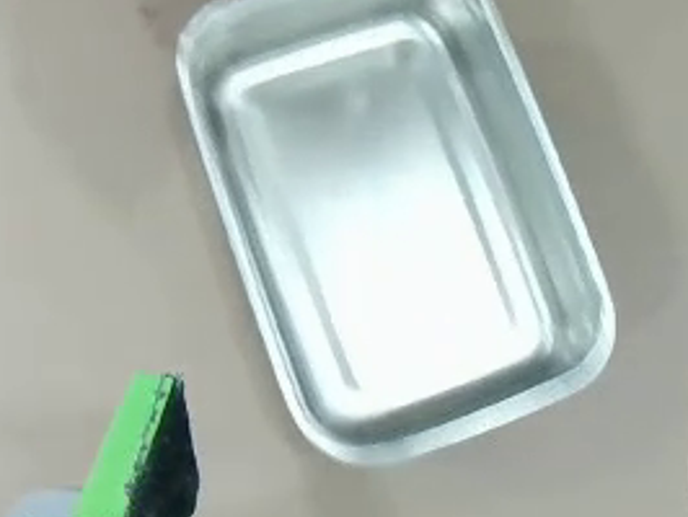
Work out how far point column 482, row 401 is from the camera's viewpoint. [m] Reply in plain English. Looking through the camera, point column 482, row 401 is about 0.385 m away.
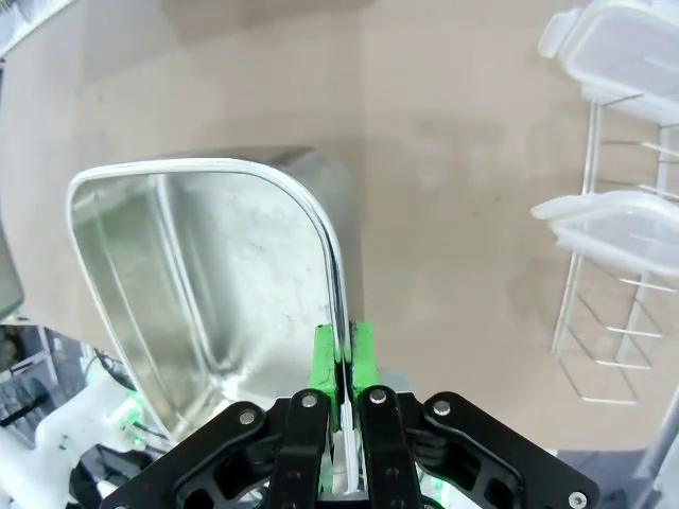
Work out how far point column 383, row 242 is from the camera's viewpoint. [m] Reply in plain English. Looking through the camera, point column 383, row 242 is about 0.394 m away.
